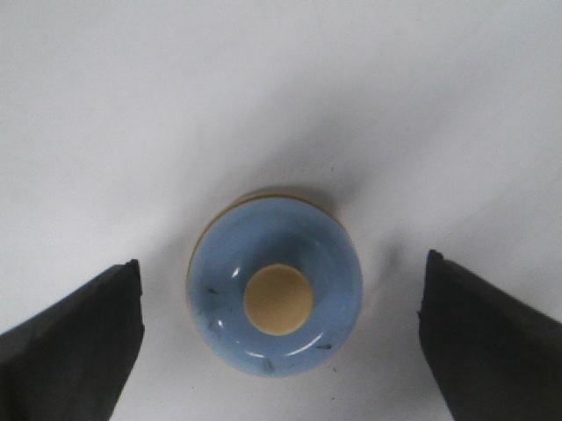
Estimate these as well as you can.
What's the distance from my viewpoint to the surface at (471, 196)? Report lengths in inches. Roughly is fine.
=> 7 inches
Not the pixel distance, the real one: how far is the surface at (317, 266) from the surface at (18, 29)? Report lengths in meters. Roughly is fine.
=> 0.15 meters
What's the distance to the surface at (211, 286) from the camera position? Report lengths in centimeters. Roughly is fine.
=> 13 centimeters
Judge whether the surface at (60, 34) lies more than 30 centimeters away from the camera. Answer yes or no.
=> no
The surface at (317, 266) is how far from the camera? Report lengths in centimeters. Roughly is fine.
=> 13 centimeters
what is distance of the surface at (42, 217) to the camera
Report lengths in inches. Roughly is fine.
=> 7 inches
